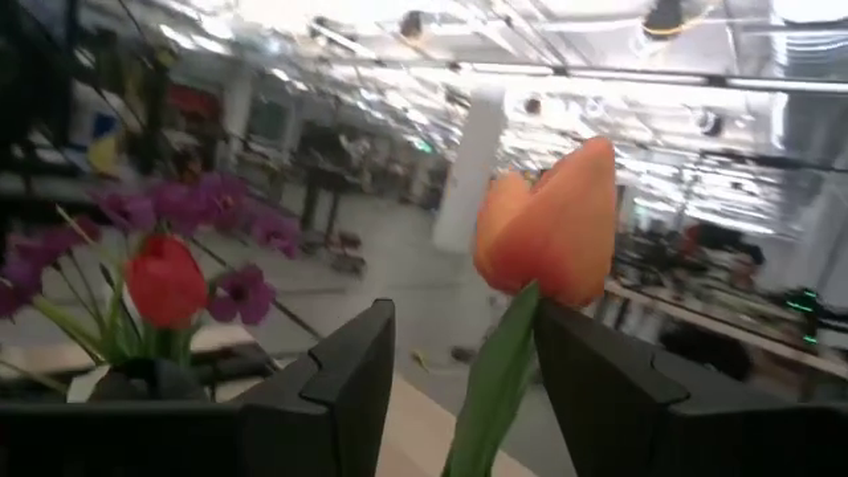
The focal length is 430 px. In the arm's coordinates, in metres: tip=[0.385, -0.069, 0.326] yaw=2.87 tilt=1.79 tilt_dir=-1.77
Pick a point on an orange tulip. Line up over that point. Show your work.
Orange tulip: pixel (546, 224)
Where the gripper would land: (466, 313)
Gap right in the picture ~ 0.011 m
Gap up in the picture ~ -0.003 m
Picture right, in the arm's axes = (cos(yaw), sin(yaw)) = (cos(2.87), sin(2.87)) = (-0.963, 0.268)
Picture up, in the arm's axes = (-sin(yaw), cos(yaw)) = (-0.268, -0.963)
Move = gap right * picture right + gap up * picture up = 0.011 * (-0.963, 0.268) + (-0.003) * (-0.268, -0.963) = (-0.010, 0.006) m
New position = tip + move = (0.385, -0.069) + (-0.010, 0.006) = (0.375, -0.063) m
Length of the move = sqrt((-0.010)**2 + 0.006**2) = 0.012 m
Lined up already (within 0.02 m)? 0.012 < 0.02, so yes
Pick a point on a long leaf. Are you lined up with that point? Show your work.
Long leaf: pixel (501, 366)
Where the gripper would land: (466, 313)
Gap right in the picture ~ 0.011 m
Gap up in the picture ~ -0.005 m
Picture right, in the arm's axes = (cos(yaw), sin(yaw)) = (cos(2.87), sin(2.87)) = (-0.963, 0.268)
Picture up, in the arm's axes = (-sin(yaw), cos(yaw)) = (-0.268, -0.963)
Move = gap right * picture right + gap up * picture up = 0.011 * (-0.963, 0.268) + (-0.005) * (-0.268, -0.963) = (-0.009, 0.008) m
New position = tip + move = (0.385, -0.069) + (-0.009, 0.008) = (0.376, -0.061) m
Length of the move = sqrt((-0.009)**2 + 0.008**2) = 0.012 m
Lined up (within 0.02 m)? 0.012 < 0.02, so yes
